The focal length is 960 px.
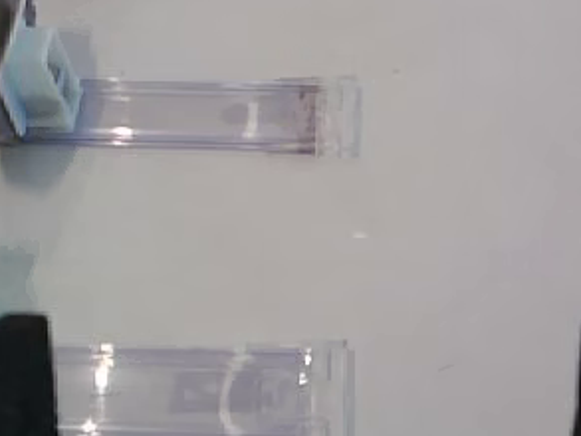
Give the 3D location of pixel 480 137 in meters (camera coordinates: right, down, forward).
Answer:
(0.074, -0.031, 0.375)

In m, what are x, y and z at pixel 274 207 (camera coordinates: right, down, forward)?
(-0.006, -0.004, 0.356)

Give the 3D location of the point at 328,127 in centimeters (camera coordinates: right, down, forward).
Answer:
(1.5, -3.5, 37.5)

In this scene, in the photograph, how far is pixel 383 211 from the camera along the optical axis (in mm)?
354

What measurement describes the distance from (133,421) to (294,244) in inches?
3.26

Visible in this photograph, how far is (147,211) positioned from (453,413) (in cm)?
13.0

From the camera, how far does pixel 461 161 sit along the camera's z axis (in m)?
0.368

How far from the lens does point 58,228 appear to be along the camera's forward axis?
34.9 cm

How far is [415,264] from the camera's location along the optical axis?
342 mm

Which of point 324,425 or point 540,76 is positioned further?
point 540,76

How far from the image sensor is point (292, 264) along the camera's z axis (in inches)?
13.46

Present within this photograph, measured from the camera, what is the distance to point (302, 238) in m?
0.348

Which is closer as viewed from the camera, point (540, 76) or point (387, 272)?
point (387, 272)

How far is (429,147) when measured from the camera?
1.218 ft

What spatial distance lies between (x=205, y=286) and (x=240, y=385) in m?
0.039

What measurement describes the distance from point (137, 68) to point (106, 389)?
13.9 centimetres

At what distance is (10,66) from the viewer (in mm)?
335

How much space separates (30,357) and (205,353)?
0.214 meters

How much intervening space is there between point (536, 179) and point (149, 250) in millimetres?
146

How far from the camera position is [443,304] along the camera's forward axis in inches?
13.14
